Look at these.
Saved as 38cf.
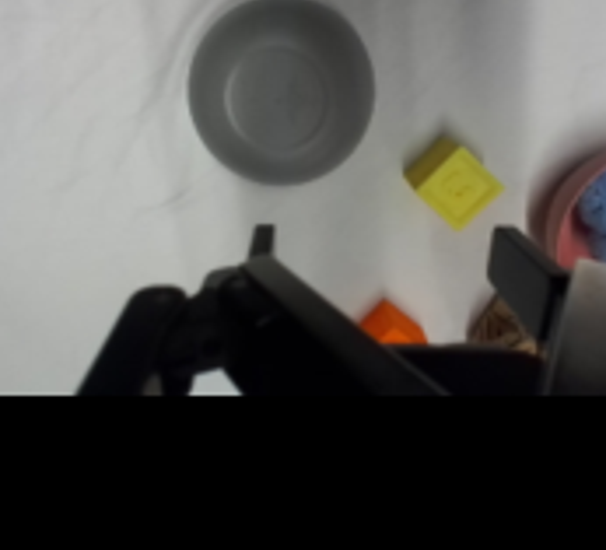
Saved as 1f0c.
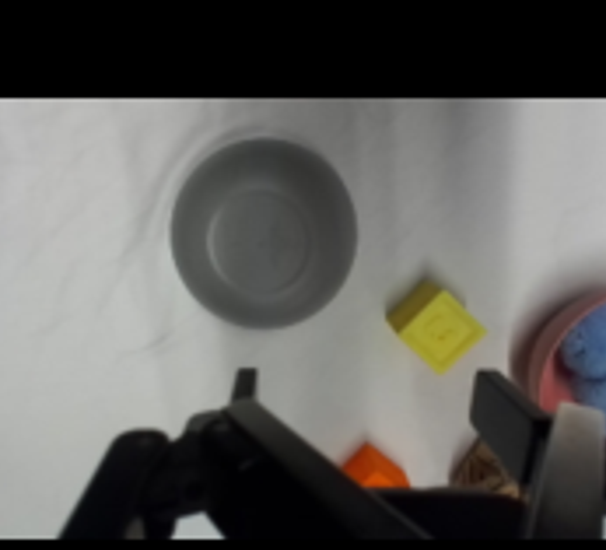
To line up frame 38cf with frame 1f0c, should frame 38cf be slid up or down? down
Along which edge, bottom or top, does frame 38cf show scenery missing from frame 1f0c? bottom
